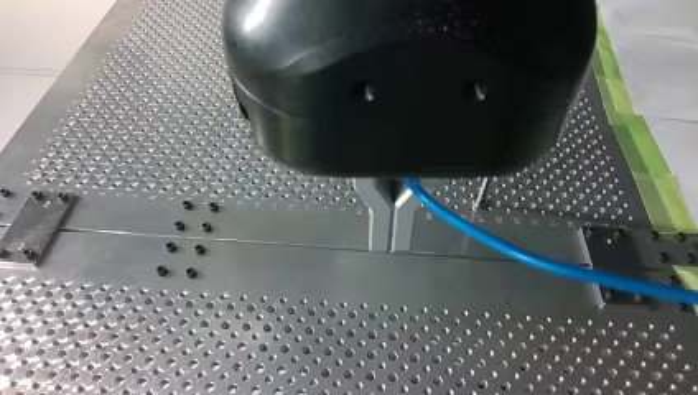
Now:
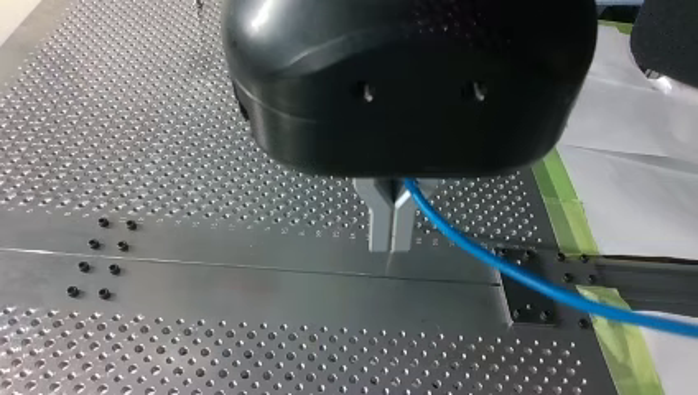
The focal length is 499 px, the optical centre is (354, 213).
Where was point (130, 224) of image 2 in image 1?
[213, 206]
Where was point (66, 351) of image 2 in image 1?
[158, 327]
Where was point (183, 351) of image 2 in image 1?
[268, 328]
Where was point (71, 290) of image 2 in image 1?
[160, 269]
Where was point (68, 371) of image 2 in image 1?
[160, 346]
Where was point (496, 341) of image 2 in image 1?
[587, 323]
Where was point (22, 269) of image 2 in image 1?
[115, 249]
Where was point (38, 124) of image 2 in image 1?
[122, 113]
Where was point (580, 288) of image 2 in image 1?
[677, 269]
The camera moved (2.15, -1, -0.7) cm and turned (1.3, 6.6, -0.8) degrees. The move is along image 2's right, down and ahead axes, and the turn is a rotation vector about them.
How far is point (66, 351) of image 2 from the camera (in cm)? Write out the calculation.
In image 1: (158, 327)
Lens distortion: small
With the camera's turn undone = (158, 327) rotated by (-1.3, -6.6, 0.8) degrees = (85, 342)
Parallax in x = 85 - 66 = 19 px
Pixels from centre = 85 - 354 = -269 px
Depth = (focal length * move right - pixels from centre * move ahead) / parallax = (499 * 2.15 - (-269) * (-0.7)) / 19 = (1072.85 - 188.3) / 19 = 884.55 / 19 = 46.6 cm
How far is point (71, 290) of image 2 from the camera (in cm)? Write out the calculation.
In image 1: (160, 269)
Lens distortion: small
With the camera's turn undone = (160, 269) rotated by (-1.3, -6.6, 0.8) degrees = (89, 281)
Parallax in x = 89 - 71 = 18 px
Pixels from centre = 89 - 354 = -265 px
Depth = (focal length * move right - pixels from centre * move ahead) / parallax = (499 * 2.15 - (-265) * (-0.7)) / 18 = (1072.85 - 185.5) / 18 = 887.35 / 18 = 49.3 cm
